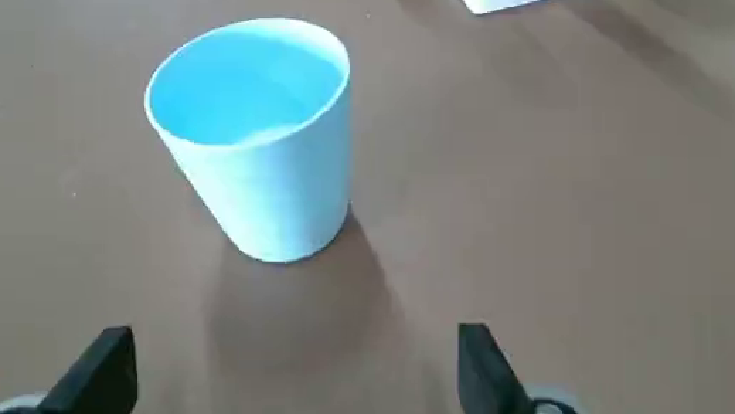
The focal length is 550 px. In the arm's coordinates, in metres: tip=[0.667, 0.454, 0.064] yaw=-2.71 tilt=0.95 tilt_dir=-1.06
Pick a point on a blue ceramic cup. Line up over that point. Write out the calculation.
Blue ceramic cup: at (266, 148)
Spot straight below the gripper: (328, 407)
Gap right in the image ≈ -0.010 m
Gap up in the image ≈ 0.051 m
Image right, in the arm's axes = (cos(yaw), sin(yaw)) = (cos(-2.71), sin(-2.71)) = (-0.908, -0.418)
Image up, in the arm's axes = (-sin(yaw), cos(yaw)) = (0.418, -0.908)
Move = gap right × image right + gap up × image up = -0.010 × (-0.908, -0.418) + 0.051 × (0.418, -0.908) = (0.030, -0.042) m
Goal = tip + move = (0.667, 0.454) + (0.030, -0.042) = (0.697, 0.412) m
Distance to move = √(0.030² + (-0.042)²) = 0.052 m
Lined up to begin with (within 0.02 m)? 0.052 ≥ 0.02, so no
